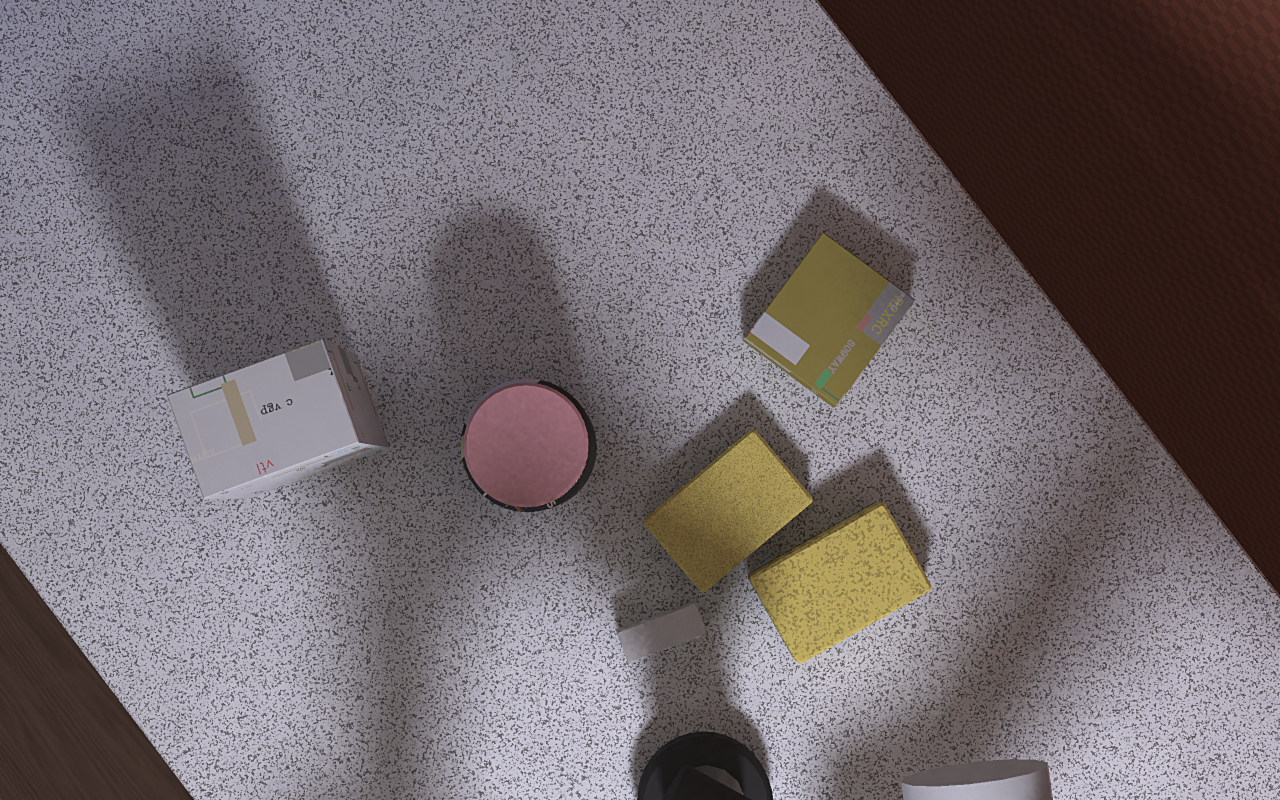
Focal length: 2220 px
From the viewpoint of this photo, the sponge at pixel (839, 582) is 4.6 ft away.
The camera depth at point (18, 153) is 4.8 ft.
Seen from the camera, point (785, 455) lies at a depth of 4.8 ft.
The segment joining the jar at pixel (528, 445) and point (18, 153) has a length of 1.3 ft.
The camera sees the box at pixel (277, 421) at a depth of 4.2 ft.
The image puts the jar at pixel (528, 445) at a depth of 4.4 ft.
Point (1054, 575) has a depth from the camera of 4.7 ft.
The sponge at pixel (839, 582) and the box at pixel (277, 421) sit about 1.2 ft from each other.
